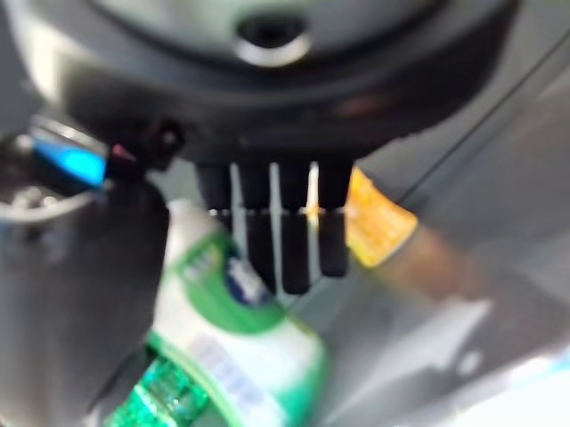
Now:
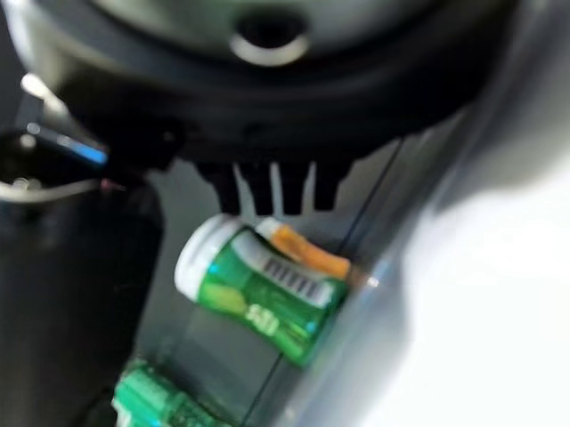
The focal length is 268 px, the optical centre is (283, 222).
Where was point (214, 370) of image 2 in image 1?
hidden
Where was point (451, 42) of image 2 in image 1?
on the gripper
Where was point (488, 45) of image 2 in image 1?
on the gripper
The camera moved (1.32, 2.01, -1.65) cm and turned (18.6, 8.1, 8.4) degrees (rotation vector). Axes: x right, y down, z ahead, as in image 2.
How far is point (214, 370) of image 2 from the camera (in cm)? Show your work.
Match in image 1: hidden, so can't triangulate
Depth ≈ 29.7 cm
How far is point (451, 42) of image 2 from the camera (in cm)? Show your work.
Match in image 1: it moves with the camera, so can't triangulate
Depth ≈ 4.4 cm
